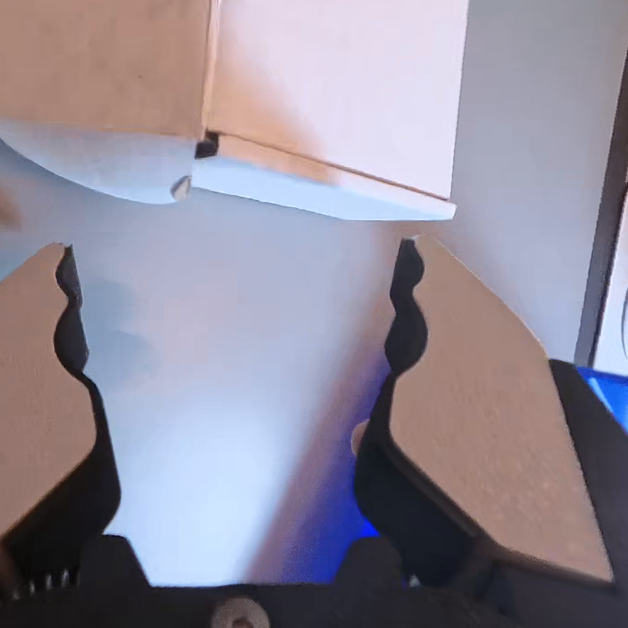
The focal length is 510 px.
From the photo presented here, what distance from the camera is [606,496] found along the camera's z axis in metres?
0.07

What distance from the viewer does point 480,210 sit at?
1.021 feet

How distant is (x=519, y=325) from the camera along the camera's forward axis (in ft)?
0.34

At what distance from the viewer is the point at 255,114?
0.12m

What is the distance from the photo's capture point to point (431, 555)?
0.07 metres

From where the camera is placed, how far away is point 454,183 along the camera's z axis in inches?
11.34

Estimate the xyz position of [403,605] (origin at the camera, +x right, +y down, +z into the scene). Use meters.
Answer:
(0.008, 0.029, 0.056)

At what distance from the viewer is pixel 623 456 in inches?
3.16

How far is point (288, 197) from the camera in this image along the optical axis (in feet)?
0.55

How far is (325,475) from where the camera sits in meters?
0.24

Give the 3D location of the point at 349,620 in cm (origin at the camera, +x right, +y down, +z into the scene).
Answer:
(0.3, 3.0, 5.4)
